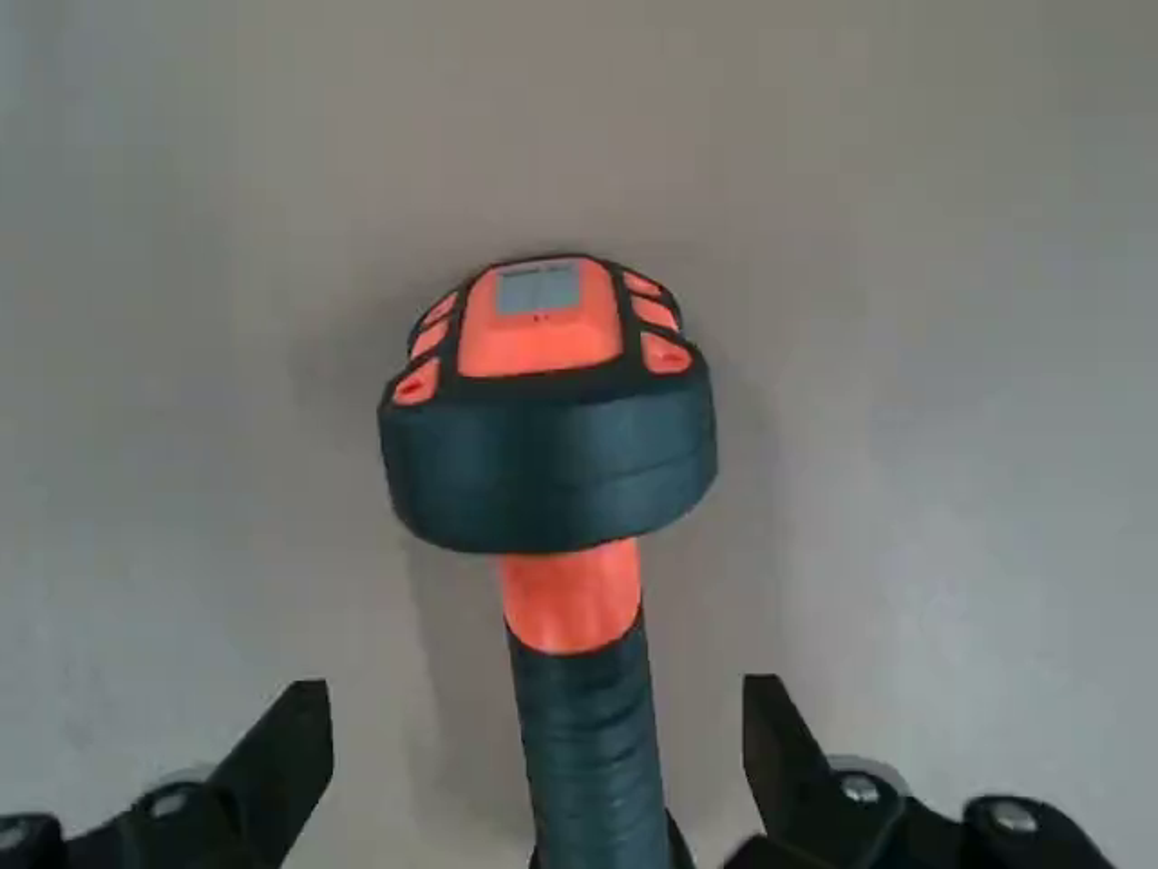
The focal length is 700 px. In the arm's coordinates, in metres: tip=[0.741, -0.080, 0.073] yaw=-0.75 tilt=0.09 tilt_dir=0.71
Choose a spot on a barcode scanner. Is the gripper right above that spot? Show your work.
Barcode scanner: at (547, 437)
Where the gripper would land: (542, 683)
Error right in the image ~ 0.003 m
Error up in the image ~ 0.056 m
Image right, in the arm's axes = (cos(yaw), sin(yaw)) = (cos(-0.75), sin(-0.75)) = (0.732, -0.682)
Image up, in the arm's axes = (-sin(yaw), cos(yaw)) = (0.682, 0.732)
Move = error right * image right + error up * image up = 0.003 * (0.732, -0.682) + 0.056 * (0.682, 0.732) = (0.040, 0.039) m
Goal = tip + move = (0.741, -0.080) + (0.040, 0.039) = (0.781, -0.041) m
Length of the move = sqrt(0.040**2 + 0.039**2) = 0.056 m
Lined up (within 0.02 m)? 0.056 >= 0.02, so no
